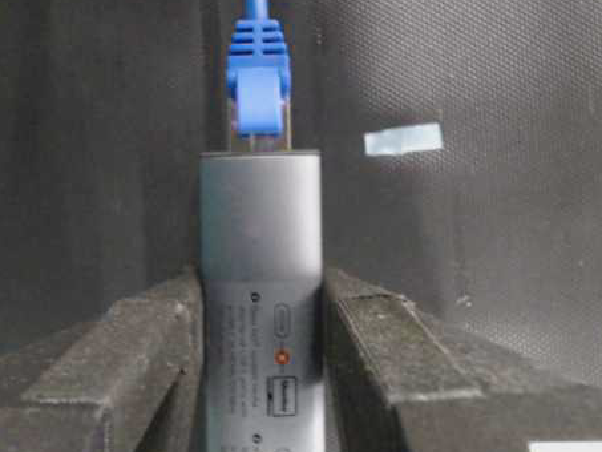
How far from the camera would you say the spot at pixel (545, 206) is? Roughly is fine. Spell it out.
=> Eighteen centimetres
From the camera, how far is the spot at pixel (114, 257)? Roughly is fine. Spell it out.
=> Nineteen centimetres
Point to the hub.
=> (263, 339)
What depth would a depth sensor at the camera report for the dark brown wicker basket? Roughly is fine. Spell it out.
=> No dark brown wicker basket in view
